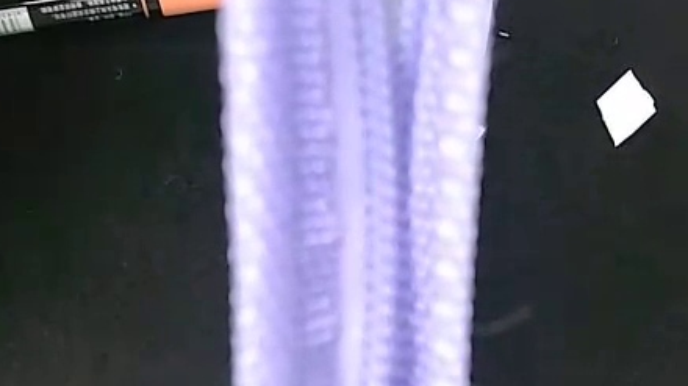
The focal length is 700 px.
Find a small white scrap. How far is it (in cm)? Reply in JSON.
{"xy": [626, 103], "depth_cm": 29.6}
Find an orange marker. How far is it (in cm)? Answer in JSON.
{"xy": [97, 0], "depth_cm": 24.6}
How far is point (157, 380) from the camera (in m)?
0.261
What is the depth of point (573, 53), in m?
0.288
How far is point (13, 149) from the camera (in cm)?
24.4
